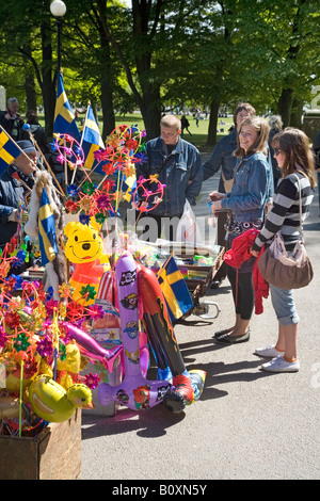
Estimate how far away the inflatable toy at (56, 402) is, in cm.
288.5
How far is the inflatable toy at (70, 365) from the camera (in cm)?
312.9
